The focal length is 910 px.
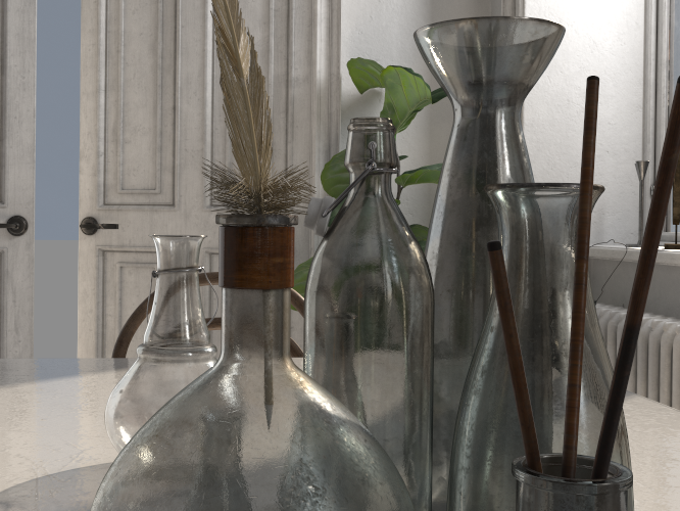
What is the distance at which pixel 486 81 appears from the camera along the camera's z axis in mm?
679

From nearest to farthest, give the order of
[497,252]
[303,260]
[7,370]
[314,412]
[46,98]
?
[497,252]
[314,412]
[7,370]
[303,260]
[46,98]

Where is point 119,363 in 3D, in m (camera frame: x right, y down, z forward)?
(-0.36, 0.18, 1.46)

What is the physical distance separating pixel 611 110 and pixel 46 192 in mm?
42622

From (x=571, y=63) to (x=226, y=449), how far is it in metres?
3.20

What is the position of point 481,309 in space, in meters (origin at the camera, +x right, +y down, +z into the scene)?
(0.10, 0.04, 0.67)

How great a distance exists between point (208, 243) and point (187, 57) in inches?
30.5

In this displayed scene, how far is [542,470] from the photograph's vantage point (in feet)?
0.91

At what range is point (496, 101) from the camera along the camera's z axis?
687 mm

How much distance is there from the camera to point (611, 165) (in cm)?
339

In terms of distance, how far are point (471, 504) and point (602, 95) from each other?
3113 mm

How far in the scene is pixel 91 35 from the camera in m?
3.79

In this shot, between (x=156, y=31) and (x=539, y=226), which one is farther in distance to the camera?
(x=156, y=31)

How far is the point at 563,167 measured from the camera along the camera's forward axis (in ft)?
11.0

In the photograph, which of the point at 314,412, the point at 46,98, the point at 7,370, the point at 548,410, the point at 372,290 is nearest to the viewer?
the point at 314,412

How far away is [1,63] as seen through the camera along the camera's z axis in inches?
134

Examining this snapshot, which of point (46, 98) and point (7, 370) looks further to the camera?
point (46, 98)

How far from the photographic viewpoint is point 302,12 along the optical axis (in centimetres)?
357

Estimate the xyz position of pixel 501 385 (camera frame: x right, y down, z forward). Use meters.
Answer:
(0.08, 0.07, 0.48)

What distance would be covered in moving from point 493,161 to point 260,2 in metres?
3.13

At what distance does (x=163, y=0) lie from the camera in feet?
12.2

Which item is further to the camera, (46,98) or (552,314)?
(46,98)

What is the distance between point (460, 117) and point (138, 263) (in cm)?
324
